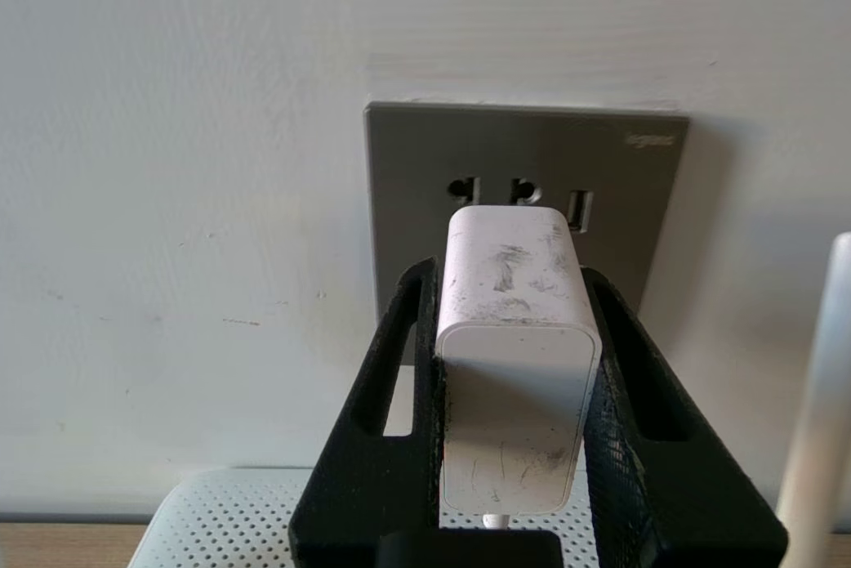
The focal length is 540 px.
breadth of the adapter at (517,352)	1.1 inches.
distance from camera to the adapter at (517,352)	3.7 inches.
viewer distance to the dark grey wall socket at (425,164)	5.9 inches.
